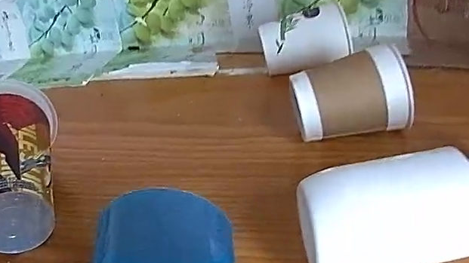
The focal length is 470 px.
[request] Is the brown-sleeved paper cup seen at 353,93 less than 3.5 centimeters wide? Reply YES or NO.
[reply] NO.
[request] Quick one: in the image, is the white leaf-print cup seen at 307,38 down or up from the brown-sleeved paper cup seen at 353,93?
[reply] Up.
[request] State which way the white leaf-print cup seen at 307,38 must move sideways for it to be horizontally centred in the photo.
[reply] Left.
